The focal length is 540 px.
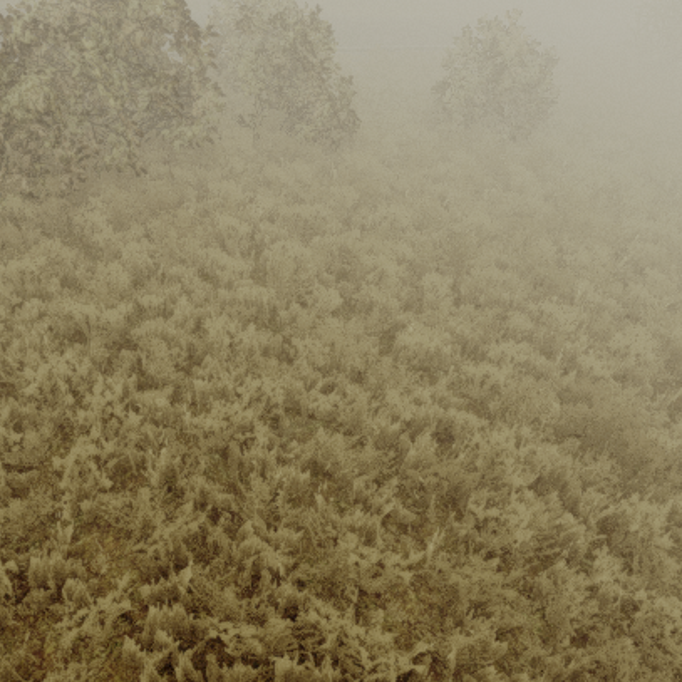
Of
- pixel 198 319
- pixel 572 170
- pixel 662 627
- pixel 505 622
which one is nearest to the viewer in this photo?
pixel 505 622

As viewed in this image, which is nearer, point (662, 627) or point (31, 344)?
point (662, 627)

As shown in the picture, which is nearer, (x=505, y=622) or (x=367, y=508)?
(x=505, y=622)

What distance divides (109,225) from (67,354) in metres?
3.01

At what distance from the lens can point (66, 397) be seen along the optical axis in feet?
15.7

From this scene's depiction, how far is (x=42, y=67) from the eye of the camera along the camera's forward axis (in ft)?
24.6

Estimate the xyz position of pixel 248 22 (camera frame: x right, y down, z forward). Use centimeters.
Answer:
(-193, -655, 1066)

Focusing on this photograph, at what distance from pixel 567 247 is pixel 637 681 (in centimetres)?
747

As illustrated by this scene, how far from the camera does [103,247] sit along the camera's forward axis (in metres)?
7.15

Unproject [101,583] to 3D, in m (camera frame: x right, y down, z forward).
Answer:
(-1.89, 1.90, 4.01)

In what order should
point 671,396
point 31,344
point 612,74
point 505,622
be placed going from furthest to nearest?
point 612,74 > point 671,396 > point 31,344 > point 505,622

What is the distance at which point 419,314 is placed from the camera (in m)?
7.99

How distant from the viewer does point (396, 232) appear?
9.37m

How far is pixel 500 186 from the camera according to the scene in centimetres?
1283

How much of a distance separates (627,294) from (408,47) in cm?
1999

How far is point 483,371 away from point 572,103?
15.8m

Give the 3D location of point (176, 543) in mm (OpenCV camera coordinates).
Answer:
(-1315, 1596, 4134)

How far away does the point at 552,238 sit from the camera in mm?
10414

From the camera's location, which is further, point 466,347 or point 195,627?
point 466,347

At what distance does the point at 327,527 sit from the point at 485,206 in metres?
8.30

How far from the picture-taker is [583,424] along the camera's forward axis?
639cm

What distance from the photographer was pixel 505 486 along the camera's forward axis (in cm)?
545

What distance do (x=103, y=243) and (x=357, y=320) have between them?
3719 mm
